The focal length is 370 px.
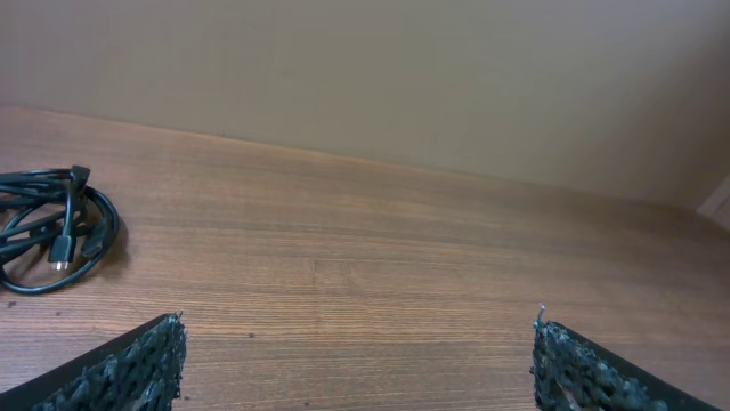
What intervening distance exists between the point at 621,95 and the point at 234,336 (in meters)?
0.748

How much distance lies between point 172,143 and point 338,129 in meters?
0.249

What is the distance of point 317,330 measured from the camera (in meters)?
0.309

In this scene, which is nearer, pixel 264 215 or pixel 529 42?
pixel 264 215

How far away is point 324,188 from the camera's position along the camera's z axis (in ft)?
1.701

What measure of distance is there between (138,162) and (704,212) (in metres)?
1.163

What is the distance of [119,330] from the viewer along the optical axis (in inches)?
10.38

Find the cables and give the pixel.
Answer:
(51,228)

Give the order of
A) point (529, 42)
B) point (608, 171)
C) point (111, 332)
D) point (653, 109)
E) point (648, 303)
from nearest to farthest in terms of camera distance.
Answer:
point (111, 332), point (648, 303), point (529, 42), point (653, 109), point (608, 171)

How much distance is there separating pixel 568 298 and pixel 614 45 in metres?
0.451

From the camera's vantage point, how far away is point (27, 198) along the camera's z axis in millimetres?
322

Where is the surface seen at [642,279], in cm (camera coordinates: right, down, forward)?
(39.9, 10.4, 52.7)

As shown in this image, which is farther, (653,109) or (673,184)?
(673,184)

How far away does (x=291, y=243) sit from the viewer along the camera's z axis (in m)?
0.396

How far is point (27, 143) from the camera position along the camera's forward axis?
0.434 metres

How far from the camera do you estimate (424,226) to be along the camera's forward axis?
0.497 metres

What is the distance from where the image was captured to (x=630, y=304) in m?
0.463

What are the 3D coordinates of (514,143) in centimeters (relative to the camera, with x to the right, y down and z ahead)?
(27.8, -11.8, 68.7)
